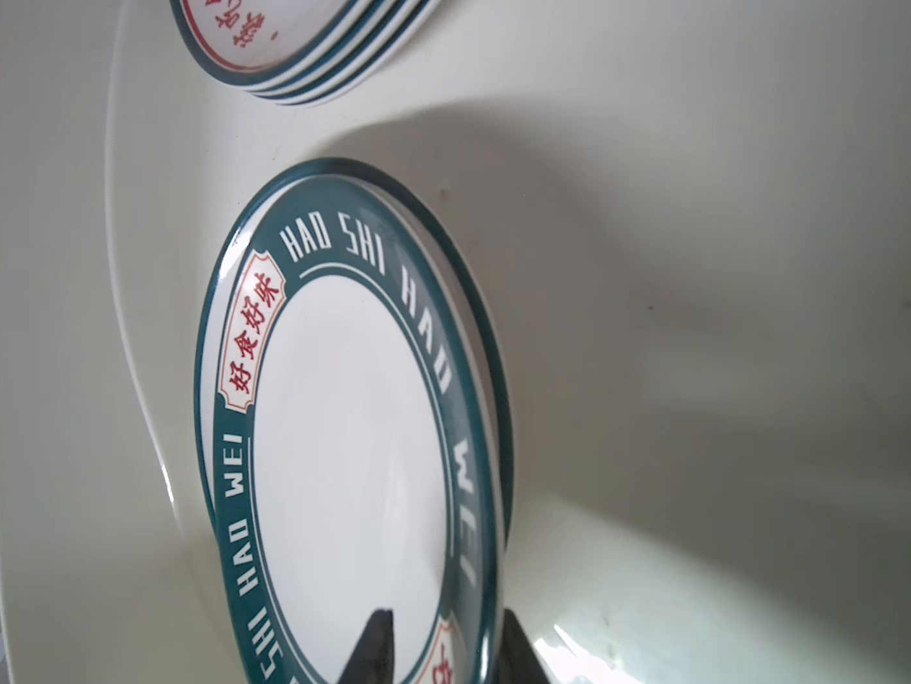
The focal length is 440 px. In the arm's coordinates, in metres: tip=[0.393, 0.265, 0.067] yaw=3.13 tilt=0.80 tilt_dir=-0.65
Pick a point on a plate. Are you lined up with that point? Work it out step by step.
Plate: at (350, 448)
Where the gripper would land, going straight down: (449, 621)
Offset right in the image ≈ -0.058 m
Offset up in the image ≈ 0.028 m
Image right, in the arm's axes = (cos(yaw), sin(yaw)) = (cos(3.13), sin(3.13)) = (-1.000, 0.012)
Image up, in the arm's axes = (-sin(yaw), cos(yaw)) = (-0.012, -1.000)
Move = offset right · image right + offset up · image up = -0.058 · (-1.000, 0.012) + 0.028 · (-0.012, -1.000) = (0.058, -0.029) m
Target = tip + move = (0.393, 0.265) + (0.058, -0.029) = (0.451, 0.236) m
Length of the move = √(0.058² + (-0.029)²) = 0.065 m
Lined up (within 0.02 m)? 0.065 ≥ 0.02, so no
